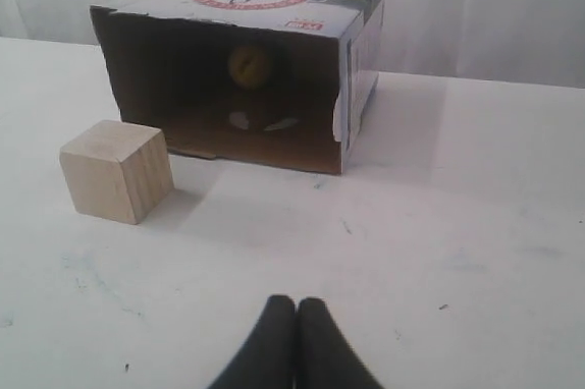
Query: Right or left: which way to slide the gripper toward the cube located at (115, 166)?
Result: Left.
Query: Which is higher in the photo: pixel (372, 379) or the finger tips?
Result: The finger tips.
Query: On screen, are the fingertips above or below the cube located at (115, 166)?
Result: Below.
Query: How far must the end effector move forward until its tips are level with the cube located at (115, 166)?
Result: 27.7cm.
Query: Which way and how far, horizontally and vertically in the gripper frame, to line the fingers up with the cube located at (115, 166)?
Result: Left: 13.6cm, then down: 3.9cm.
